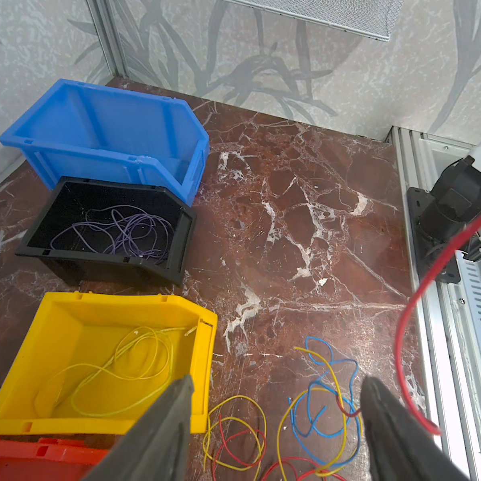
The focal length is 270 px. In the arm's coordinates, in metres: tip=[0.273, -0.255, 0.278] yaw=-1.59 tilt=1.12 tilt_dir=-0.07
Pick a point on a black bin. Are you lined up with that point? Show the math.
Black bin: at (80, 197)
Going straight down, the gripper lands at: (250, 435)
Gap right in the picture ≈ -0.265 m
Gap up in the picture ≈ 0.266 m
Picture right, in the arm's axes = (cos(yaw), sin(yaw)) = (cos(-1.59), sin(-1.59)) = (-0.019, -1.000)
Picture up, in the arm's axes = (-sin(yaw), cos(yaw)) = (1.000, -0.019)
Move = gap right × picture right + gap up × picture up = -0.265 × (-0.019, -1.000) + 0.266 × (1.000, -0.019) = (0.271, 0.260) m
Goal = tip + move = (0.273, -0.255) + (0.271, 0.260) = (0.544, 0.005) m
Distance to move = √(0.271² + 0.260²) = 0.376 m
Lined up (within 0.02 m)? 0.376 ≥ 0.02, so no
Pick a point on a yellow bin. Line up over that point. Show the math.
Yellow bin: at (50, 398)
Going straight down, the gripper lands at: (250, 435)
Gap right in the picture ≈ -0.218 m
Gap up in the picture ≈ 0.029 m
Picture right, in the arm's axes = (cos(yaw), sin(yaw)) = (cos(-1.59), sin(-1.59)) = (-0.019, -1.000)
Picture up, in the arm's axes = (-sin(yaw), cos(yaw)) = (1.000, -0.019)
Move = gap right × picture right + gap up × picture up = -0.218 × (-0.019, -1.000) + 0.029 × (1.000, -0.019) = (0.033, 0.217) m
Goal = tip + move = (0.273, -0.255) + (0.033, 0.217) = (0.306, -0.038) m
Distance to move = √(0.033² + 0.217²) = 0.219 m
Lined up before moving (within 0.02 m)? 0.219 ≥ 0.02, so no
